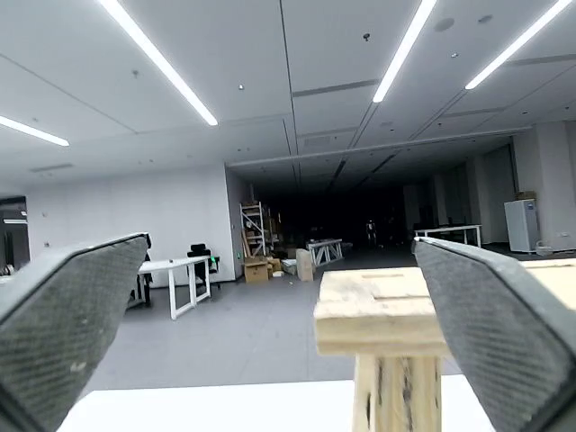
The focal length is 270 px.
### The surface at (497, 303) and the surface at (133, 253): which is further from the camera?
surface at (133, 253)

### Calculate the distance from the surface at (170, 409) to the surface at (179, 401). Report lengths in centimetres.
2.2

### How far from the camera would you say the surface at (170, 409) is? Report lengths in centimetres.
44.9

### How much distance separates the camera from the surface at (474, 291)? Report lengths in centimetres.
6.3

